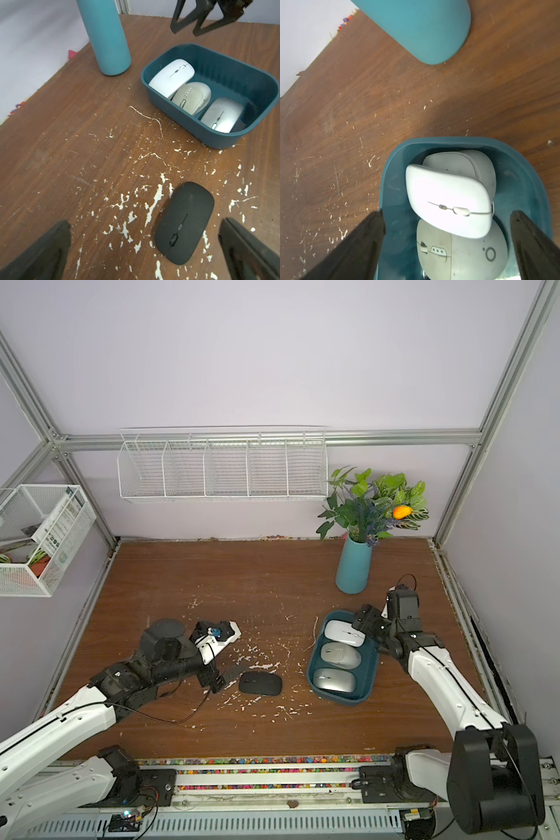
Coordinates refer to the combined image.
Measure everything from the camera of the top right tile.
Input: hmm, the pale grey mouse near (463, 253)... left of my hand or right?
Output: right
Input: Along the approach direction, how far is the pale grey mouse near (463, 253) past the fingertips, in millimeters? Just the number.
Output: 32
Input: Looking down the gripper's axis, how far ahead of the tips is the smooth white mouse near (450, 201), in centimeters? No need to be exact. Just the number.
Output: 5
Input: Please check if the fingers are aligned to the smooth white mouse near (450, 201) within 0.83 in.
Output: nope
